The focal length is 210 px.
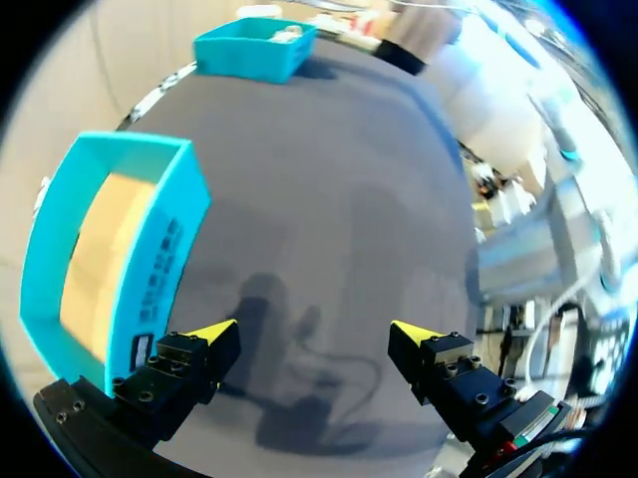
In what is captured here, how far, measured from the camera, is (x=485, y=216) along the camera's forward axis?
179.5 centimetres

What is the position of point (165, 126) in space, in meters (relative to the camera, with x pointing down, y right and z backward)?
(-0.271, -0.352, -0.339)

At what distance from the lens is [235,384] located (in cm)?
24.6

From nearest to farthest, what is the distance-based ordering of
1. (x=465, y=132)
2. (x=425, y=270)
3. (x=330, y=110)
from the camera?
1. (x=425, y=270)
2. (x=330, y=110)
3. (x=465, y=132)

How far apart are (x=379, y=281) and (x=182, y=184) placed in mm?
338

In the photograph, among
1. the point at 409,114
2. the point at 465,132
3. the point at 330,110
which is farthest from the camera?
the point at 465,132

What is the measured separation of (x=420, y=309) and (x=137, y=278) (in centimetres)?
44.6

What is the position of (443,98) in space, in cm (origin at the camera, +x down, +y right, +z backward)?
(-152.8, 132.1, -152.0)

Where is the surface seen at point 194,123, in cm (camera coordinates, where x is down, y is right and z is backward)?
(-26.9, -27.5, -36.0)

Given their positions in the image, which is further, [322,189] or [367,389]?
[322,189]

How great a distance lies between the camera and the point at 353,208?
0.387 meters

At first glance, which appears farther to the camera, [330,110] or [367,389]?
[330,110]

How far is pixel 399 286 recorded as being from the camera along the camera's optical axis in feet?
1.190

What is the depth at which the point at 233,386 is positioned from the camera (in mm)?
244

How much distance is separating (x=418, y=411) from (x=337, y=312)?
299 mm

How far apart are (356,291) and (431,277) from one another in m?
0.179

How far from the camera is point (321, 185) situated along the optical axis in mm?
385

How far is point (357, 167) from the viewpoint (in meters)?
0.424

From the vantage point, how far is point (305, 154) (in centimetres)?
39.9

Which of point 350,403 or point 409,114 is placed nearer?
point 350,403

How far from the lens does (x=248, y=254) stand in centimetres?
31.3

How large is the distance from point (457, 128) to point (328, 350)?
2714 mm

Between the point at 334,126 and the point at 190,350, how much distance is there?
0.512 metres
